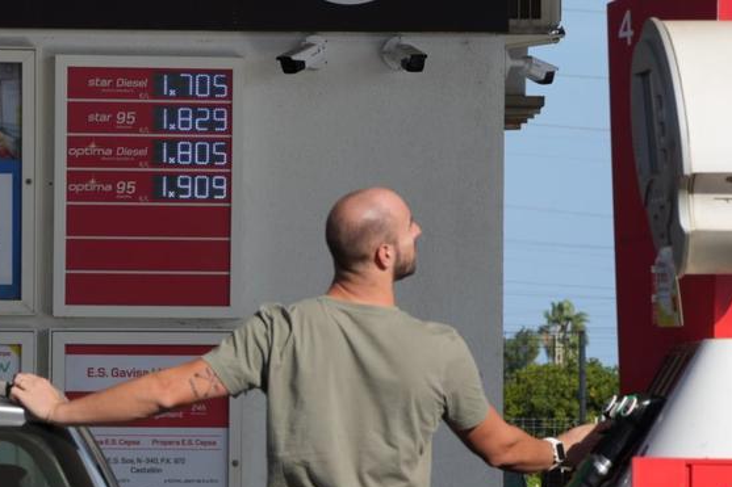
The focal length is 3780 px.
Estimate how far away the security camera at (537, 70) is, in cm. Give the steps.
Endpoints: (512, 60), (555, 78)
Actual size: about 25.3 cm
Size in pixels = sqrt((555 - 512)^2 + (78 - 60)^2) = 47 px
Depth = focal length * actual size / size in pixels = 3780 * 25.3 / 47 = 2034.8 cm
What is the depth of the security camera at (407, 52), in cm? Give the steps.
Endpoints: (381, 44), (425, 69)
Actual size: about 25.6 cm
Size in pixels = sqrt((425 - 381)^2 + (69 - 44)^2) = 51 px
Depth = focal length * actual size / size in pixels = 3780 * 25.6 / 51 = 1897.4 cm
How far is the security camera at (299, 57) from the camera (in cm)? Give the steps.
Endpoints: (281, 71), (327, 42)
Actual size: about 28.1 cm
Size in pixels = sqrt((327 - 281)^2 + (71 - 42)^2) = 54 px
Depth = focal length * actual size / size in pixels = 3780 * 28.1 / 54 = 1967.0 cm
